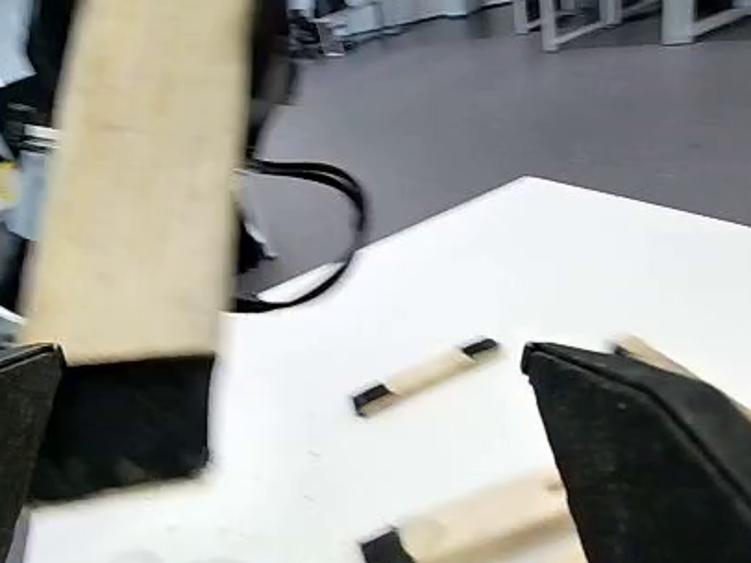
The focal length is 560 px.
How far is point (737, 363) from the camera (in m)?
0.395
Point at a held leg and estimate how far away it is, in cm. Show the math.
Position in the image: (147, 89)
Endpoints: (53, 165), (229, 182)
Span in the image = sqrt((229 - 53)^2 + (182 - 165)^2) = 177 px
True span ≈ 4.5 cm
Distance from the camera = focal length * true span / span in the image = 560 * 4.5 / 177 = 14.2 cm
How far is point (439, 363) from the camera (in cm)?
48.9
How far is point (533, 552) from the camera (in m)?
0.322
